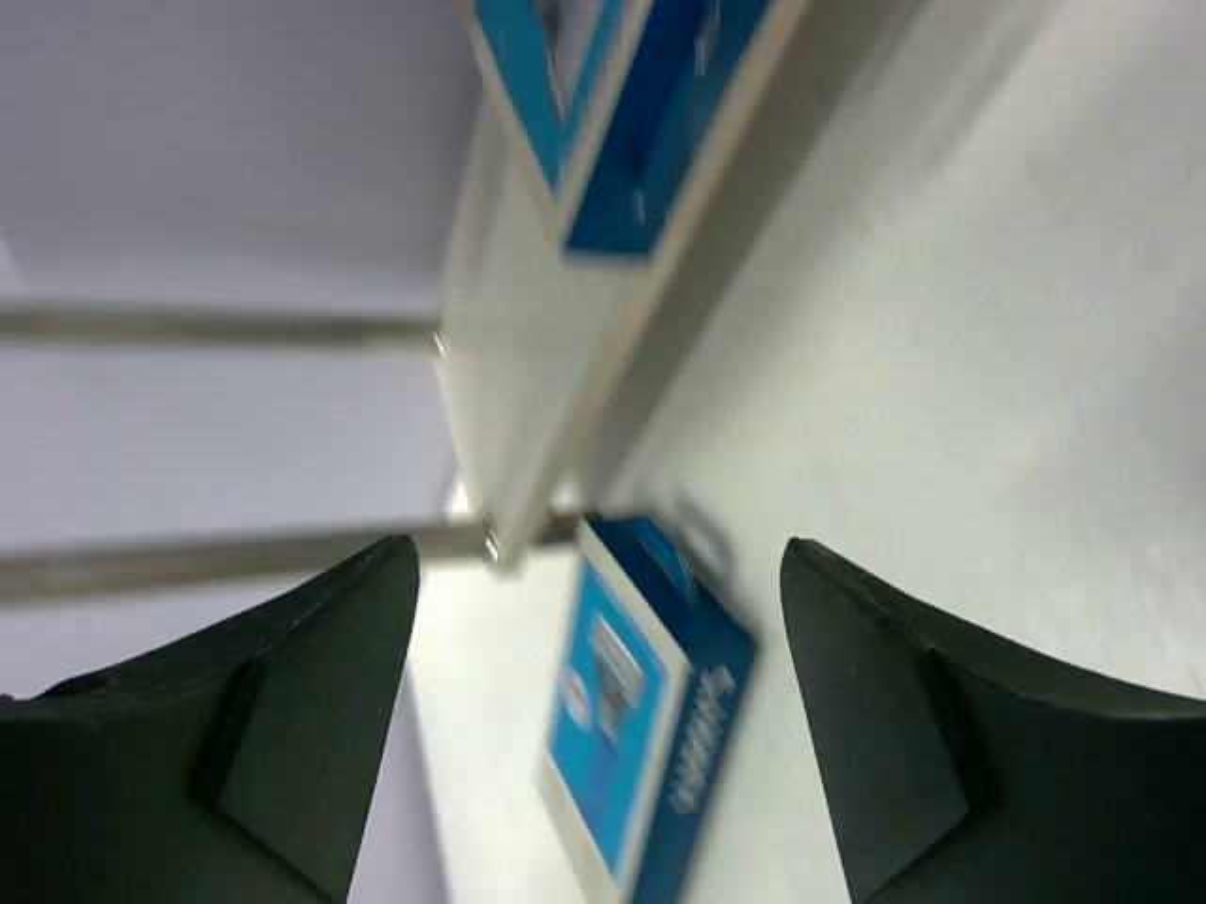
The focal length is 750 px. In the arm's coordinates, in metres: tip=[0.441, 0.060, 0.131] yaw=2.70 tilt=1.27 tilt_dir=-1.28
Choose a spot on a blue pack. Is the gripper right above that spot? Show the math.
Blue pack: at (654, 663)
Going straight down, the gripper lands at: (1004, 504)
Gap right in the picture ≈ -0.130 m
Gap up in the picture ≈ -0.083 m
Picture right, in the arm's axes = (cos(yaw), sin(yaw)) = (cos(2.70), sin(2.70)) = (-0.904, 0.427)
Picture up, in the arm's axes = (-sin(yaw), cos(yaw)) = (-0.427, -0.904)
Move = gap right × picture right + gap up × picture up = -0.130 × (-0.904, 0.427) + (-0.083) × (-0.427, -0.904) = (0.153, 0.020) m
Goal = tip + move = (0.441, 0.060) + (0.153, 0.020) = (0.594, 0.080) m
Length of the move = √(0.153² + 0.020²) = 0.154 m
Lined up (within 0.02 m)? 0.154 ≥ 0.02, so no
